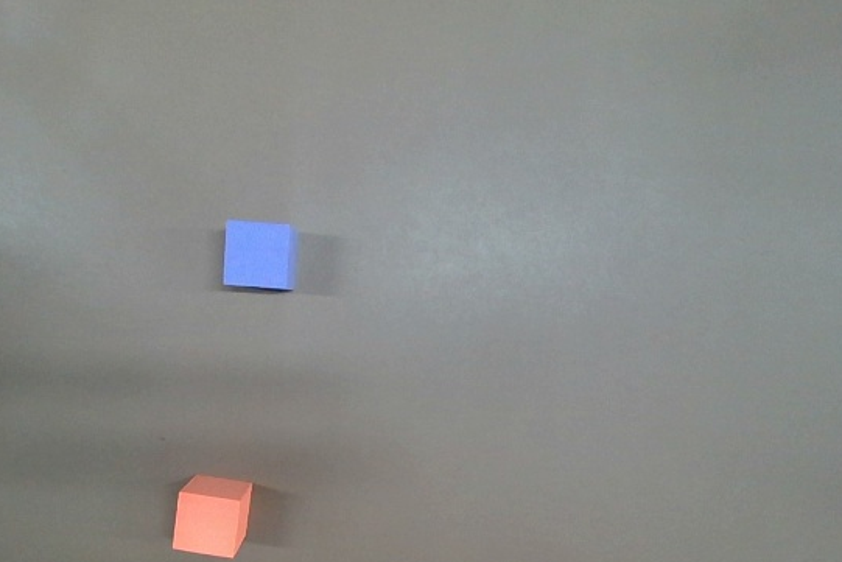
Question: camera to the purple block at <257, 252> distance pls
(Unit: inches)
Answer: 22.1 in

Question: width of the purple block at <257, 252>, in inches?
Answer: 2.6 in

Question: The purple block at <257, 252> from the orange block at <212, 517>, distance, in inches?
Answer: 10.3 in

